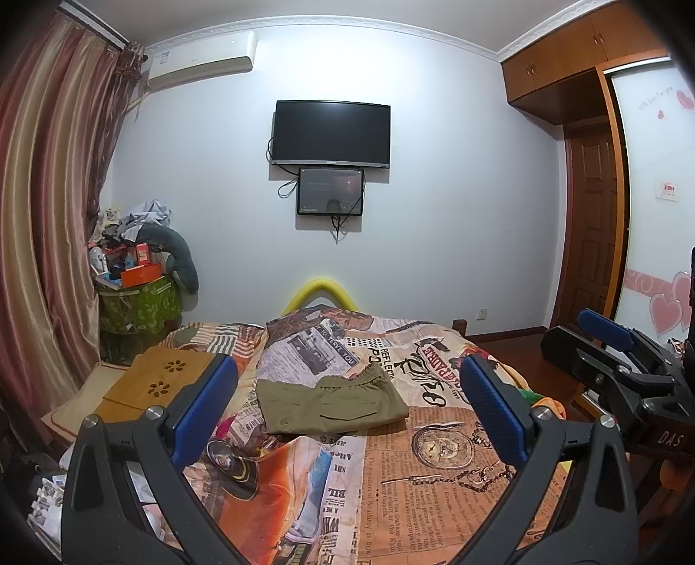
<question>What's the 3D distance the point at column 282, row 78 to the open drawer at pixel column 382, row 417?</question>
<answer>I'd need a view that shows the open drawer, and this one doesn't.</answer>
<question>Compared with the point at column 278, row 380, is the point at column 464, row 441 farther from the camera? (Y/N)</question>
<answer>N.</answer>
<question>camera to the smaller screen distance pls</question>
<answer>153.2cm.</answer>
<question>I wonder if the point at column 444, row 130 is further away from the camera than the green fabric bin. (Y/N)</question>
<answer>Y.</answer>
